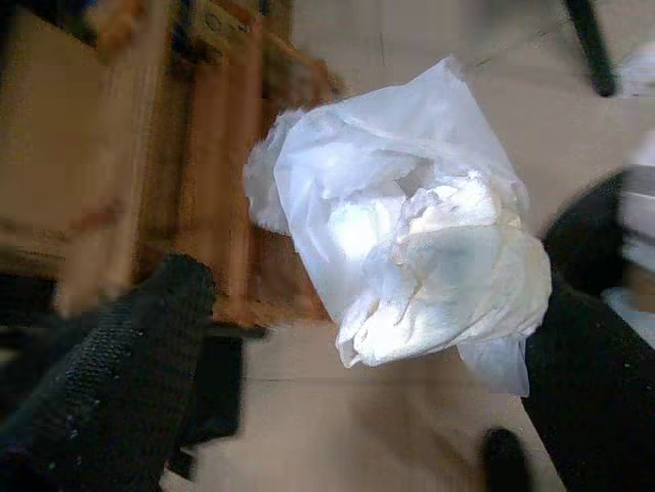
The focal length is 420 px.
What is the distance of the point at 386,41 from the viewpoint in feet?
2.92

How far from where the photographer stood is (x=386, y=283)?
0.07 meters

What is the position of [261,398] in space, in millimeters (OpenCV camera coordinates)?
(-148, 366, 948)

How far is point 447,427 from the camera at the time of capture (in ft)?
2.14

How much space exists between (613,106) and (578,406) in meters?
0.65

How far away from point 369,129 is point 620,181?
330mm

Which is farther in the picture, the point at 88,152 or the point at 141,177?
the point at 88,152

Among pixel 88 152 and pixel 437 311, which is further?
pixel 88 152

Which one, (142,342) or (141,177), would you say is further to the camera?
(141,177)

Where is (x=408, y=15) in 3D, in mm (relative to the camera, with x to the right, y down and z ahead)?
(175, -469, 860)

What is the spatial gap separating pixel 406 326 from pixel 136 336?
45 millimetres

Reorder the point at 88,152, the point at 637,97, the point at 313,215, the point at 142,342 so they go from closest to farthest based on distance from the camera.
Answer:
the point at 142,342, the point at 313,215, the point at 637,97, the point at 88,152

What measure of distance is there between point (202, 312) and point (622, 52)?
0.71 metres

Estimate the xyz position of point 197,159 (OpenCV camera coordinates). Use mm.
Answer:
(-268, -167, 856)

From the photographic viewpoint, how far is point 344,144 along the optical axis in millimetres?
100

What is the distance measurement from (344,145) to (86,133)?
0.90 metres

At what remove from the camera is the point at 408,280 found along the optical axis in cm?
7.0

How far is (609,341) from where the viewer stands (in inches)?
2.53

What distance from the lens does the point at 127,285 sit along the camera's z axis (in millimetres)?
539

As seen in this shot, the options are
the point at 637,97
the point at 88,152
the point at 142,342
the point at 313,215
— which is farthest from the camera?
the point at 88,152

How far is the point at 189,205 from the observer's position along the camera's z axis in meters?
0.83

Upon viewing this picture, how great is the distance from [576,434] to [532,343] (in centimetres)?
1.5

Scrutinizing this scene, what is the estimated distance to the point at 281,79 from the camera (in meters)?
1.00
